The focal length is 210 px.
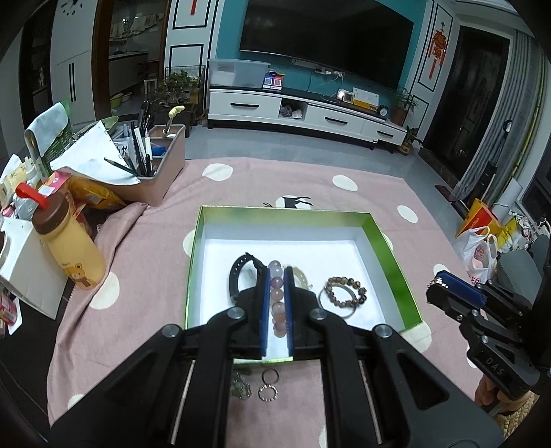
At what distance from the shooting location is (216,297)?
0.27m

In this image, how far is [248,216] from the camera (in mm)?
309

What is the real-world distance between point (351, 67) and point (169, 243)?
2.20 meters

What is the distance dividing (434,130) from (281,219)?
306.0 cm

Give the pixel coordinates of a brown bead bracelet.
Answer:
[345,291]

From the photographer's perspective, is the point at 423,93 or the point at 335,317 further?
the point at 423,93

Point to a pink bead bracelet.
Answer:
(277,299)

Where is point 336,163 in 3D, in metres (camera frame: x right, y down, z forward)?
(0.492, -0.445, 1.627)

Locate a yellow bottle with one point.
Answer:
(70, 250)

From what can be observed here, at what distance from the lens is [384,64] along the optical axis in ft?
5.06

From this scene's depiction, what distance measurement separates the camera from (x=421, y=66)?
1.52 m

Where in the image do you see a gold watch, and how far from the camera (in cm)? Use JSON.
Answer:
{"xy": [300, 275], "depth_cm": 29.3}

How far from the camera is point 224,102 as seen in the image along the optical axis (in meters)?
1.53

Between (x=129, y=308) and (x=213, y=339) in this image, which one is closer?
(x=213, y=339)

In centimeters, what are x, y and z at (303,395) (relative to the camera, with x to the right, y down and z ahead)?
(3.4, 21.4, 18.8)

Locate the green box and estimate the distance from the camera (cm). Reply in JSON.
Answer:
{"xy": [396, 272], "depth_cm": 26.6}

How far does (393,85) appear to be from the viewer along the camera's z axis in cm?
171.8

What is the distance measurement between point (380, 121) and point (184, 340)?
2.29 m

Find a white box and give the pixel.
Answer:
(24, 272)

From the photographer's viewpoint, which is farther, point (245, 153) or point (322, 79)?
point (322, 79)

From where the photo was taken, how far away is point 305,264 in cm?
33.3

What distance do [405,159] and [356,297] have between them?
2.52m

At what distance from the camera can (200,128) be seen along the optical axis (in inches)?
66.30
